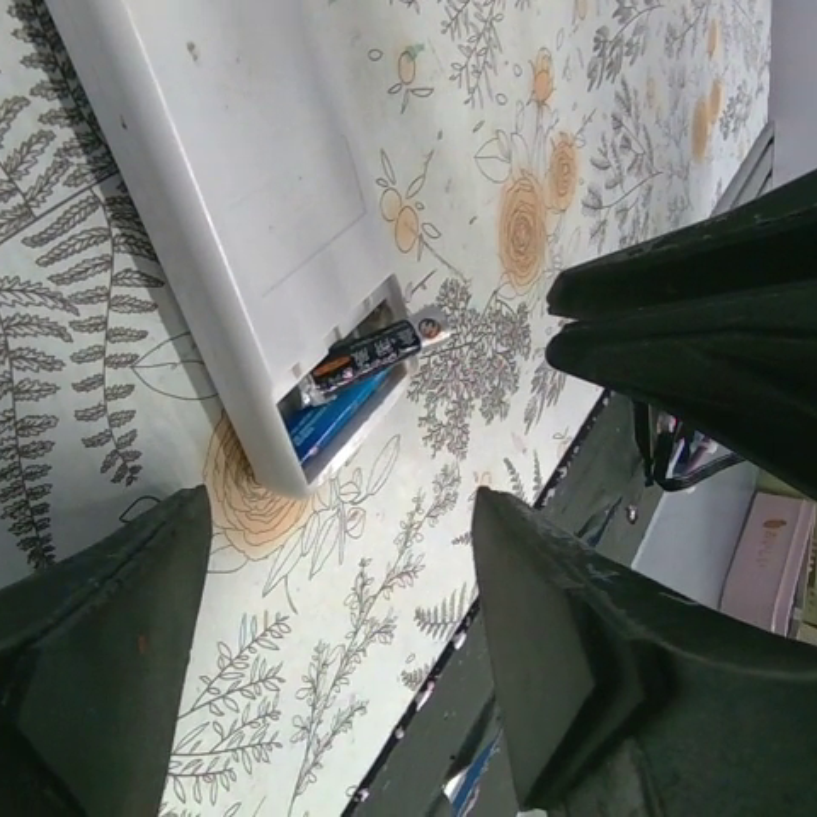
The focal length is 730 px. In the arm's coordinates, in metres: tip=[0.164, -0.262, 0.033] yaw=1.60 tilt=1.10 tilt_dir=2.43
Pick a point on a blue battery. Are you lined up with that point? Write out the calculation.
Blue battery: at (341, 421)
Where the gripper would land, going straight down: (282, 496)
Offset right in the picture: about 0.019 m
Offset up in the picture: about 0.013 m
Picture right, in the arm's axes = (cos(yaw), sin(yaw)) = (cos(1.60), sin(1.60)) = (-0.029, 1.000)
Picture up, in the arm's axes = (-sin(yaw), cos(yaw)) = (-1.000, -0.029)
Move = offset right * picture right + offset up * picture up = 0.019 * (-0.029, 1.000) + 0.013 * (-1.000, -0.029) = (-0.014, 0.019) m
Goal = tip + move = (0.164, -0.262) + (-0.014, 0.019) = (0.150, -0.243) m
Length of the move = sqrt((-0.014)^2 + 0.019^2) = 0.024 m
Lined up (within 0.02 m)? 0.024 >= 0.02, so no
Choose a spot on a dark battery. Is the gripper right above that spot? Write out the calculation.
Dark battery: at (373, 349)
Where the gripper would land, going straight down: (282, 496)
Offset right in the picture: about 0.023 m
Offset up in the picture: about 0.030 m
Picture right, in the arm's axes = (cos(yaw), sin(yaw)) = (cos(1.60), sin(1.60)) = (-0.029, 1.000)
Picture up, in the arm's axes = (-sin(yaw), cos(yaw)) = (-1.000, -0.029)
Move = offset right * picture right + offset up * picture up = 0.023 * (-0.029, 1.000) + 0.030 * (-1.000, -0.029) = (-0.031, 0.022) m
Goal = tip + move = (0.164, -0.262) + (-0.031, 0.022) = (0.133, -0.240) m
Length of the move = sqrt((-0.031)^2 + 0.022^2) = 0.038 m
Lined up (within 0.02 m)? 0.038 >= 0.02, so no
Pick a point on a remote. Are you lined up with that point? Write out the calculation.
Remote: at (244, 189)
Where the gripper would land, going straight down: (282, 496)
Offset right in the picture: about -0.017 m
Offset up in the picture: about 0.061 m
Picture right, in the arm's axes = (cos(yaw), sin(yaw)) = (cos(1.60), sin(1.60)) = (-0.029, 1.000)
Picture up, in the arm's axes = (-sin(yaw), cos(yaw)) = (-1.000, -0.029)
Move = offset right * picture right + offset up * picture up = -0.017 * (-0.029, 1.000) + 0.061 * (-1.000, -0.029) = (-0.061, -0.019) m
Goal = tip + move = (0.164, -0.262) + (-0.061, -0.019) = (0.103, -0.281) m
Length of the move = sqrt((-0.061)^2 + (-0.019)^2) = 0.064 m
Lined up (within 0.02 m)? 0.064 >= 0.02, so no
